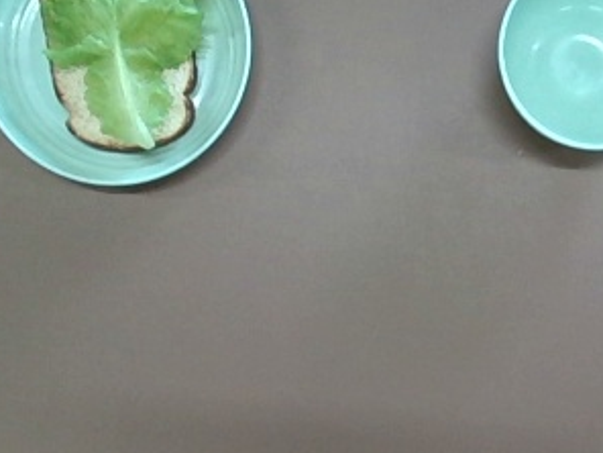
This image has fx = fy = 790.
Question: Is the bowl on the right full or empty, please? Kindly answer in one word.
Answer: Empty

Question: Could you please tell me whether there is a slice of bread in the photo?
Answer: Yes, there is a slice of bread on the plate.

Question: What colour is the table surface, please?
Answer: Greyish brown

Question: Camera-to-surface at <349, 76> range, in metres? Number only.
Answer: 0.600

